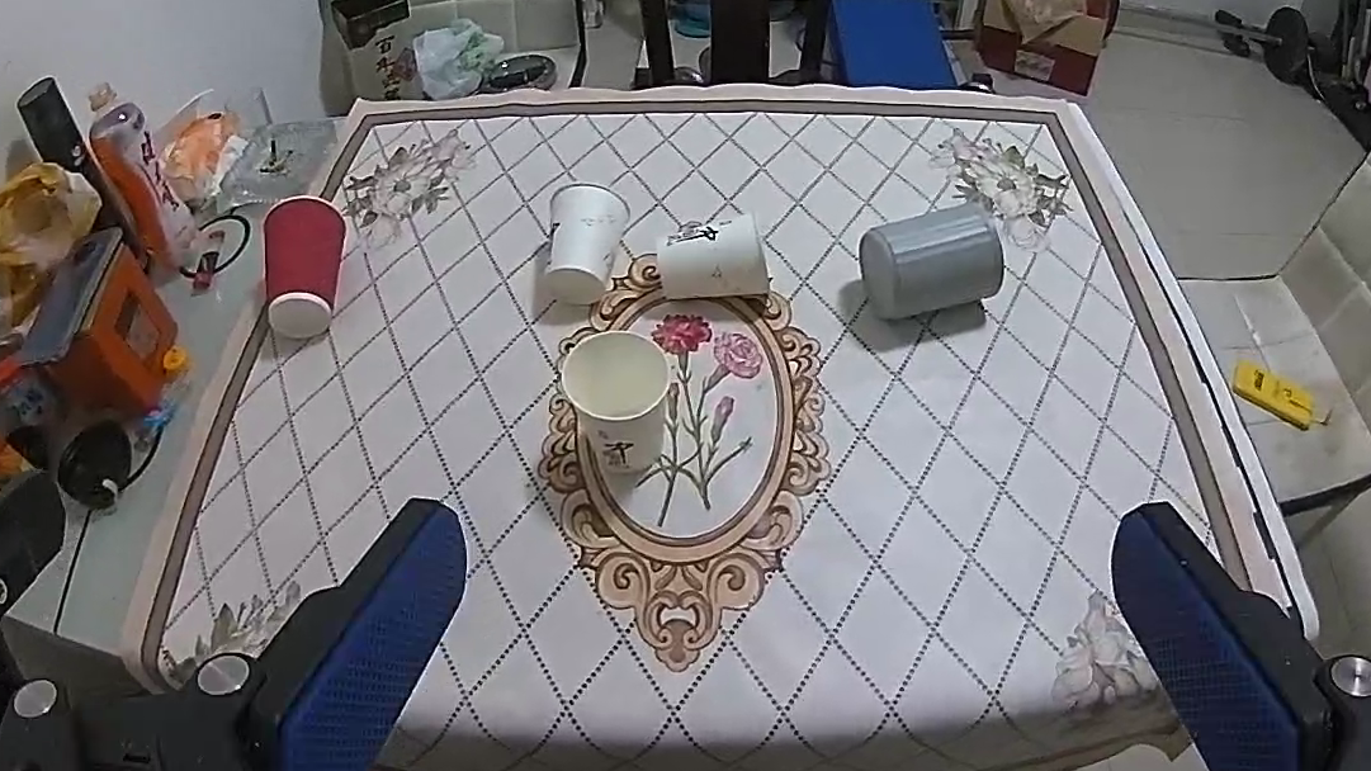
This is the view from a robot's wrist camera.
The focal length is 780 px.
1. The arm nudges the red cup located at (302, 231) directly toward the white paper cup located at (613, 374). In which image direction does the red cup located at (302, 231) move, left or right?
right
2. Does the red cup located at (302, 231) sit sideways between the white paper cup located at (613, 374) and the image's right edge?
no
